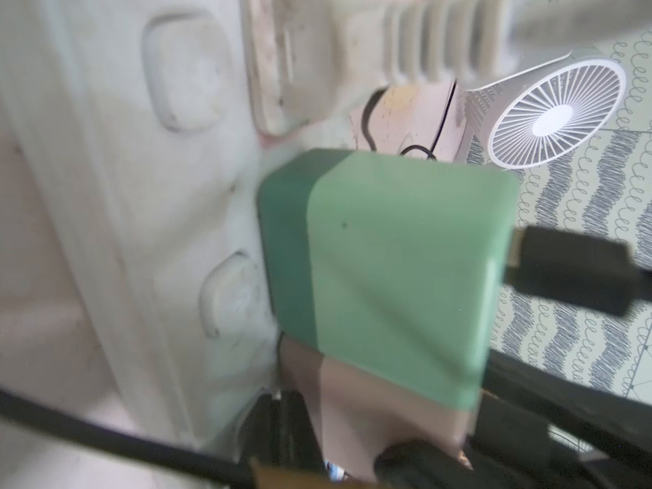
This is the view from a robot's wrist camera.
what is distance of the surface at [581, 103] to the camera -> Maybe 37.3 centimeters.
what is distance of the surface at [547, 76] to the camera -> Maybe 33.5 centimeters.
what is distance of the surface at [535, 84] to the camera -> Maybe 34.0 centimeters.
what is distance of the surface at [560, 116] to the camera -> Maybe 38.1 centimeters.
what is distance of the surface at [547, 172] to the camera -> Maybe 55.2 centimeters.
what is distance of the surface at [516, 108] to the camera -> Maybe 35.9 centimeters.
